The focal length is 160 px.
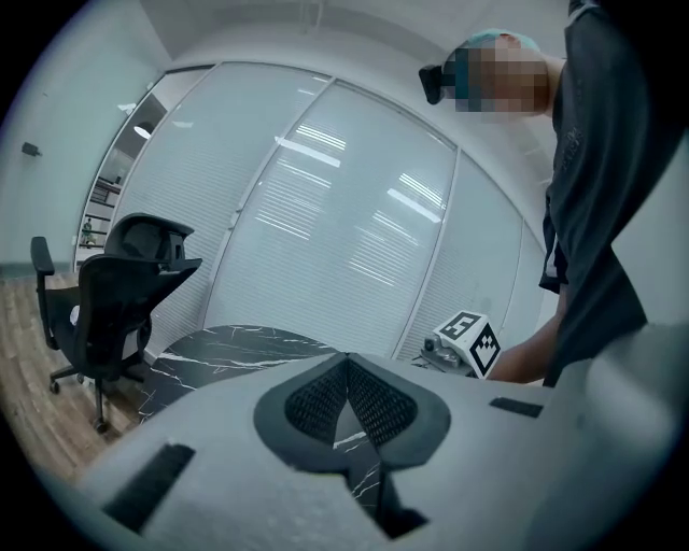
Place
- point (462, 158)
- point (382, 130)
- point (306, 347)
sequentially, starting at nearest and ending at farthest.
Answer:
point (306, 347)
point (382, 130)
point (462, 158)

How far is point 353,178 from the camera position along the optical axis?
31.99 inches

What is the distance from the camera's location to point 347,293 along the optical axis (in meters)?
0.829

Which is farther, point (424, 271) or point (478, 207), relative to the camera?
point (478, 207)

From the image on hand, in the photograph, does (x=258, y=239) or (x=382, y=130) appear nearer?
(x=258, y=239)

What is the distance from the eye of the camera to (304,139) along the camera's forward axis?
74.8cm

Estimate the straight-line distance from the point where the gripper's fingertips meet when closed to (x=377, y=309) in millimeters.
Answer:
787

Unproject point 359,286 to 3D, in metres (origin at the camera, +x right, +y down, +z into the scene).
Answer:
(0.072, 0.065, 0.840)

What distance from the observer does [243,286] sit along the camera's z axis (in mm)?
728

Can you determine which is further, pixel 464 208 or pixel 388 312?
pixel 464 208

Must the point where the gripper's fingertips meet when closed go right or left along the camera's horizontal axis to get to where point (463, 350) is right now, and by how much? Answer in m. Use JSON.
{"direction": "right", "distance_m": 0.132}

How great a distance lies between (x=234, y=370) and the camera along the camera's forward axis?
0.356 meters

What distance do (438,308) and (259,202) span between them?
1203 mm

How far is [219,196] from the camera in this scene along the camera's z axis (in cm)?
67.0

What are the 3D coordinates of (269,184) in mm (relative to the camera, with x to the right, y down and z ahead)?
(-388, -462, 729)

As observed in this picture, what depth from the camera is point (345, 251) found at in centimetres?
81.8

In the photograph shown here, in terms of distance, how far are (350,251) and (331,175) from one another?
0.423 metres

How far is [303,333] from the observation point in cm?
79.2

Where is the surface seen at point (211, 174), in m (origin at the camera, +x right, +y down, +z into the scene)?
(-0.725, -0.541, 0.650)

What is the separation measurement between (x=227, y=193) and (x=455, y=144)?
1.638 meters

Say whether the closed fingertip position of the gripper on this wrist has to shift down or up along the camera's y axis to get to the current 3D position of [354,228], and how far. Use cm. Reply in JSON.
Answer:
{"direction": "up", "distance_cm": 29.1}

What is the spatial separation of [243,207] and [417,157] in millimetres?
1092

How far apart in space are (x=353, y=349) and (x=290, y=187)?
3.032 ft

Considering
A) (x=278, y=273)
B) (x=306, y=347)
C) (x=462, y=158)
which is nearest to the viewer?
(x=306, y=347)

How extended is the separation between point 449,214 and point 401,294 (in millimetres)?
640

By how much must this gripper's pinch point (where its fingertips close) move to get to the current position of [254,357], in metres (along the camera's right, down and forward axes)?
(-0.302, 0.218, 0.344)

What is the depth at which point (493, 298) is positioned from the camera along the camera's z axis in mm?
1072
